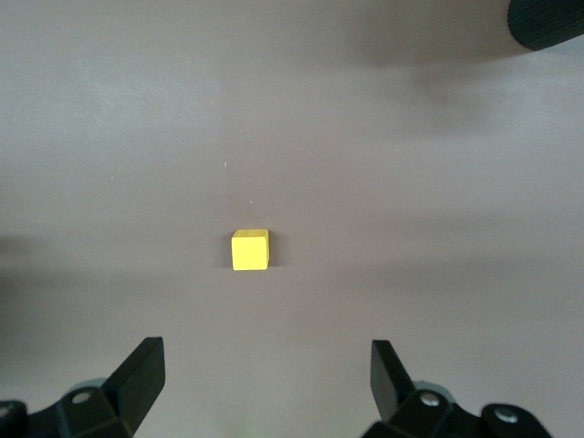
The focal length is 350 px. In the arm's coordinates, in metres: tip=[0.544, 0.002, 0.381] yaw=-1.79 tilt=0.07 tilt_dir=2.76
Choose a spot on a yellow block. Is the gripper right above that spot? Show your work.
Yellow block: at (250, 244)
Where the gripper would land: (287, 213)
Error right in the image ~ -0.052 m
Error up in the image ~ -0.034 m
Image right, in the arm's axes = (cos(yaw), sin(yaw)) = (cos(-1.79), sin(-1.79)) = (-0.217, -0.976)
Image up, in the arm's axes = (-sin(yaw), cos(yaw)) = (0.976, -0.217)
Move = error right * image right + error up * image up = -0.052 * (-0.217, -0.976) + (-0.034) * (0.976, -0.217) = (-0.022, 0.058) m
New position = tip + move = (0.544, 0.002) + (-0.022, 0.058) = (0.522, 0.060) m
Length of the move = sqrt((-0.022)**2 + 0.058**2) = 0.062 m
Lined up (within 0.02 m)? 0.062 >= 0.02, so no
